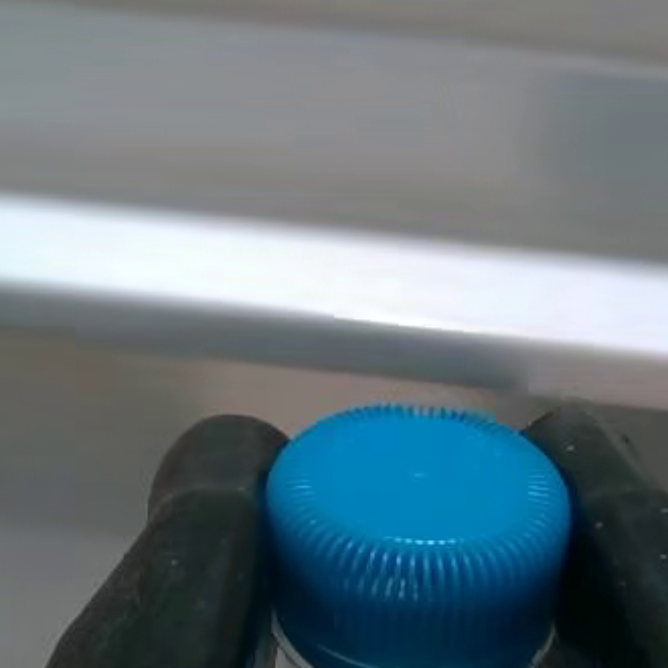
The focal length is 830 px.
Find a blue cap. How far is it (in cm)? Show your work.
Position in the image: (422, 519)
Edges: (276, 552), (563, 552)
Span in pixels = 563 − 276 = 287 px
Actual span ≈ 2.6 cm
Distance from the camera = focal length × actual span / span in pixels = 830 × 2.6 / 287 = 7.5 cm
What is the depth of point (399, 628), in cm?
7.2
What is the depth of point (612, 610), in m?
0.067
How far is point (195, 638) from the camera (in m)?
0.060
